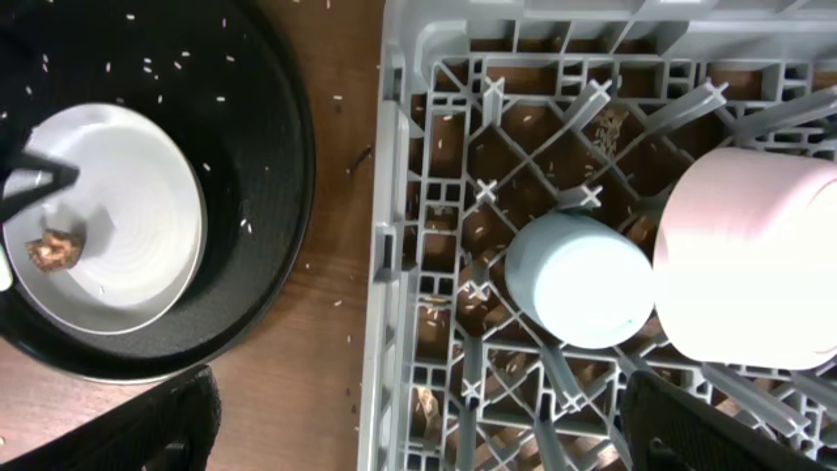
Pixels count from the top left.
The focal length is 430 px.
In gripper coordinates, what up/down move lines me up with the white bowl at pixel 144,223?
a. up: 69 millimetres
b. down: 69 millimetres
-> b
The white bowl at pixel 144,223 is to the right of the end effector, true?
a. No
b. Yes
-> a
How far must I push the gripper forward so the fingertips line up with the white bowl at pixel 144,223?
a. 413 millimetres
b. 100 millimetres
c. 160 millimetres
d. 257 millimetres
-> d
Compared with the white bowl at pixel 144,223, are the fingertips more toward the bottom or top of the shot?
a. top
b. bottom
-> b
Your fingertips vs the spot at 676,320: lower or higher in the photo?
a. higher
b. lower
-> b
